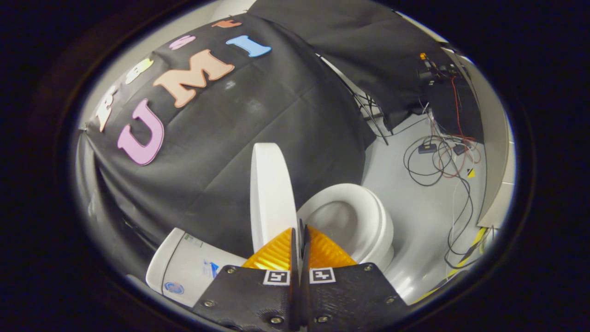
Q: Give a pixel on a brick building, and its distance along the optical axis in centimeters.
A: I don't see a brick building.
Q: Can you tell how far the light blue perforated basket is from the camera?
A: I can't spot any light blue perforated basket.
Q: Point to any toilet seat, then give the depth in centimeters.
A: (364, 212), 29.0 centimeters
Q: Of the spot at pixel (174, 206) and the spot at pixel (352, 69), which has the smaller depth?
A: The spot at pixel (174, 206).
